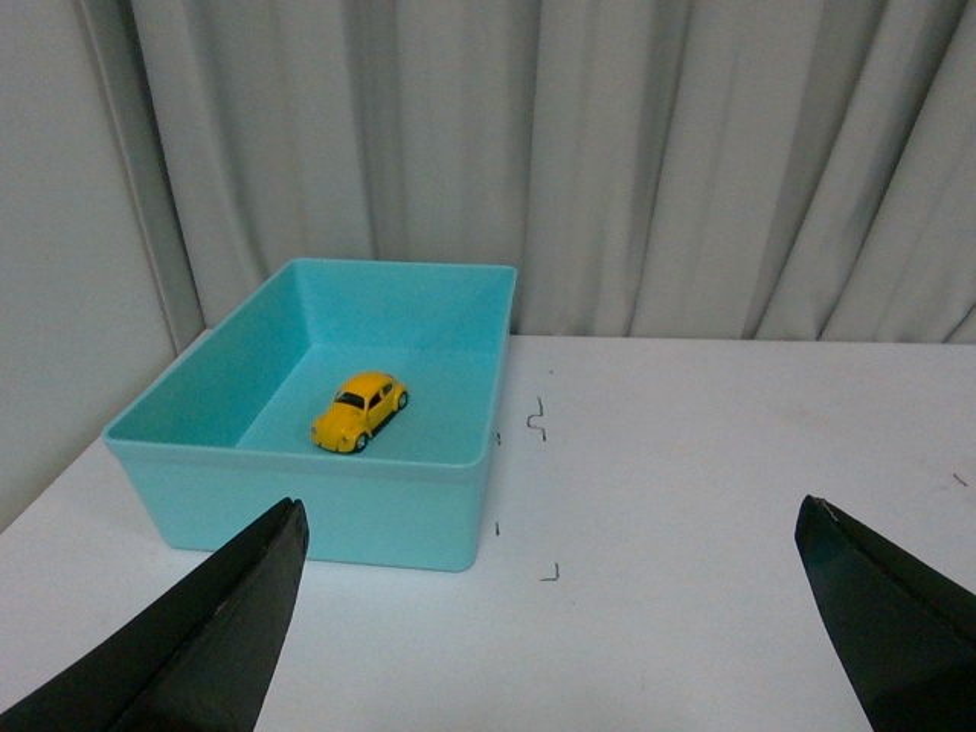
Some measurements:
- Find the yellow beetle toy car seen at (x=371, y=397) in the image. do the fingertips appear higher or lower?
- lower
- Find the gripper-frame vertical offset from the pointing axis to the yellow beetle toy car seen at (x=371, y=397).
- down: 20.1 centimeters
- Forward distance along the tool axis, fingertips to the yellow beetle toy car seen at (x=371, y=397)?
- approx. 35.3 centimeters
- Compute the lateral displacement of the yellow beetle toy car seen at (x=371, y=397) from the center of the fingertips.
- left: 10.5 centimeters
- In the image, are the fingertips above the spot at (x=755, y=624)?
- yes
